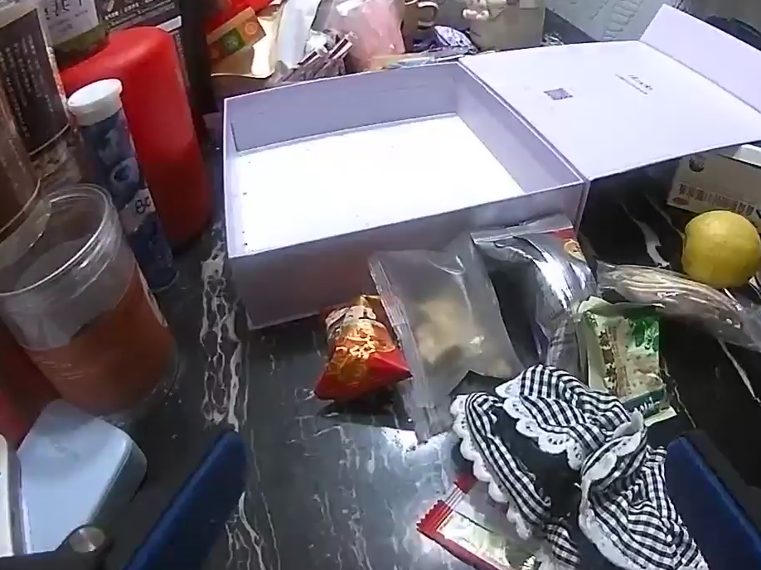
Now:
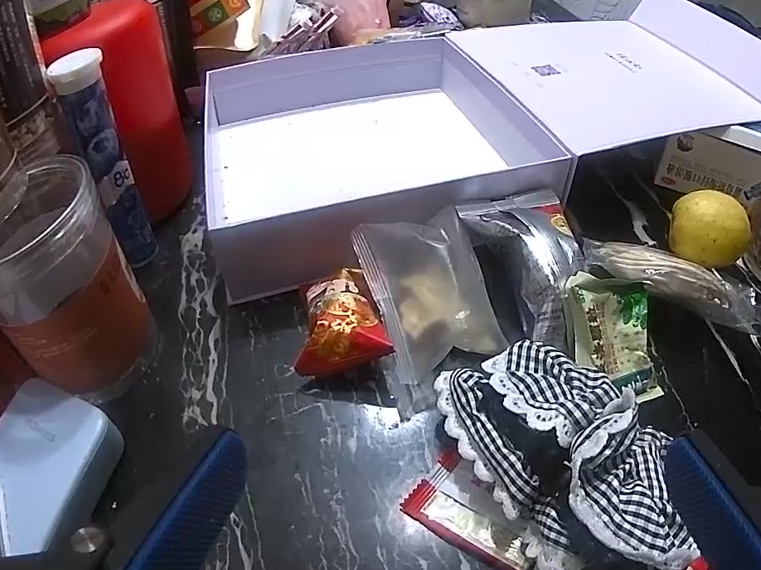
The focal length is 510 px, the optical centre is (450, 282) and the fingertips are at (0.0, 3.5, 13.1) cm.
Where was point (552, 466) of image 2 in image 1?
[563, 487]
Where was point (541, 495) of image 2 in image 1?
[553, 516]
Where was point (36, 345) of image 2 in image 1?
[60, 368]
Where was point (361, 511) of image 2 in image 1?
[378, 530]
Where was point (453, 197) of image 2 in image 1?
[468, 224]
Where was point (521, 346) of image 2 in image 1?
[533, 371]
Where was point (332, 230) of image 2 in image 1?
[350, 257]
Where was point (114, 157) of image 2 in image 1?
[135, 185]
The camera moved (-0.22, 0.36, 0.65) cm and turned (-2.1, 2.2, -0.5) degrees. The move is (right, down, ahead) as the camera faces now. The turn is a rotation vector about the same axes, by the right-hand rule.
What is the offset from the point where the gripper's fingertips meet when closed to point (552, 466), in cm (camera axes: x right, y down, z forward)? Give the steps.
Same point in image 1: (563, 487)
Lens distortion: too large to triangulate
Depth by eye ≈ 17.8 cm
Right of the camera ≈ 3.8 cm
Down from the camera ≈ 6.8 cm
Offset = (right, down, depth) - fingertips = (3.8, 6.8, 17.8) - (0.0, 3.5, 13.1) = (3.8, 3.3, 4.7) cm
Would closing now pinch that exact spot? no
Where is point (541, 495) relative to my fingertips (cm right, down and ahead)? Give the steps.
Same point in image 1: (553, 516)
Lens distortion: too large to triangulate
Depth by eye ≈ 18.4 cm
Right of the camera ≈ 3.6 cm
Down from the camera ≈ 8.3 cm
Offset = (right, down, depth) - fingertips = (3.6, 8.3, 18.4) - (0.0, 3.5, 13.1) = (3.6, 4.8, 5.3) cm
Would closing now pinch that exact spot? no
